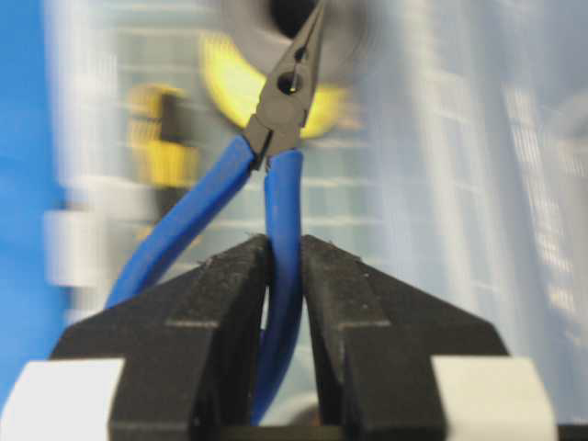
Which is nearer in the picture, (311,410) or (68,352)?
(68,352)

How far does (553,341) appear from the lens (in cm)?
34.6

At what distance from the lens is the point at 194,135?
0.36 m

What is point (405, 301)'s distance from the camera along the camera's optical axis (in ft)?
0.33

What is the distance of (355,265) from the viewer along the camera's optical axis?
0.403ft

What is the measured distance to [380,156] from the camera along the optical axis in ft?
1.21

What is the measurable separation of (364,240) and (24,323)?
198 mm

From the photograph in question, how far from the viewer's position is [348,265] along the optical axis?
0.12 m

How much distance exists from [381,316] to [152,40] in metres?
0.33

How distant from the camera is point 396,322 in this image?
0.09 m

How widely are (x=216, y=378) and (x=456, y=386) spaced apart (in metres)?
0.03

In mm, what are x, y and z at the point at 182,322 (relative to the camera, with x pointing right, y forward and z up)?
(-16, 89, -14)

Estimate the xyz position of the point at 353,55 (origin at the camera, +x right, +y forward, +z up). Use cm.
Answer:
(3.1, 29.5, 8.6)

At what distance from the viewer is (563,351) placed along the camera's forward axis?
34.5cm

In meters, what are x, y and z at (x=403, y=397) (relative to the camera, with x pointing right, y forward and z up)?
(0.015, 0.078, -0.022)

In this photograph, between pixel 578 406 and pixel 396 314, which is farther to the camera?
pixel 578 406

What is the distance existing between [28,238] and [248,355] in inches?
10.23

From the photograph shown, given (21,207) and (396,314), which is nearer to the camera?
(396,314)

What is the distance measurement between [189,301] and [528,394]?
53 millimetres

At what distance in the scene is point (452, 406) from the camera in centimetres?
7.8

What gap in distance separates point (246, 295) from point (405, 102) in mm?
294
